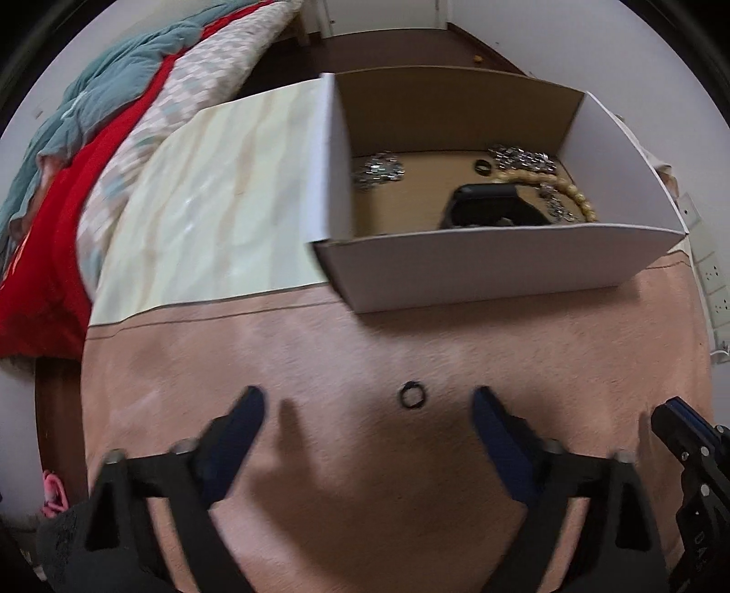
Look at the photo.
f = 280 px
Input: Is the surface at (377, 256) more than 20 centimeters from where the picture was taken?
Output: no
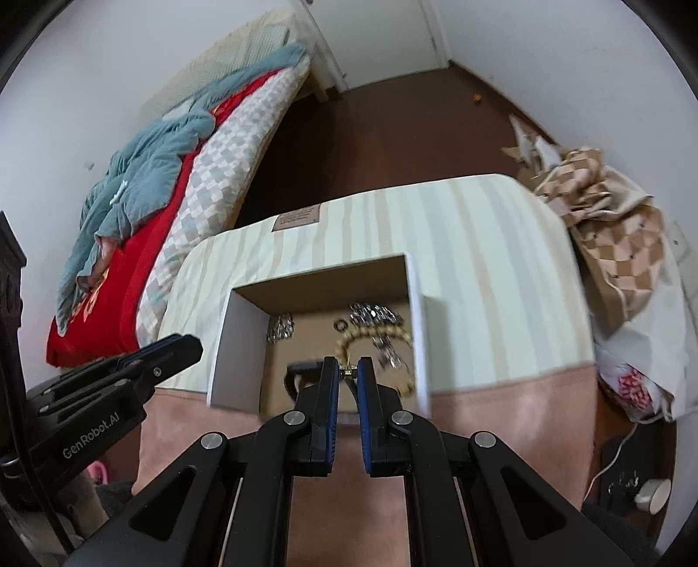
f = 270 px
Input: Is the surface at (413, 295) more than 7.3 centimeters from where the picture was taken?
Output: yes
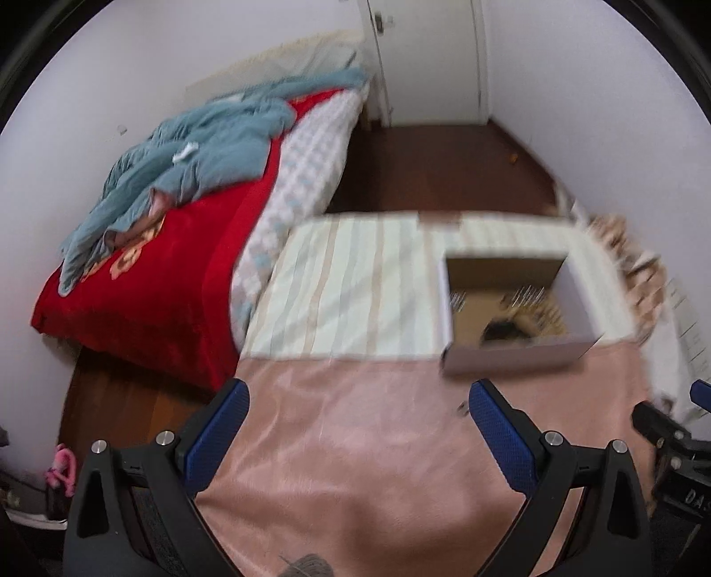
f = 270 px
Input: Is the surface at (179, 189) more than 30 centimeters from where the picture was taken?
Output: yes
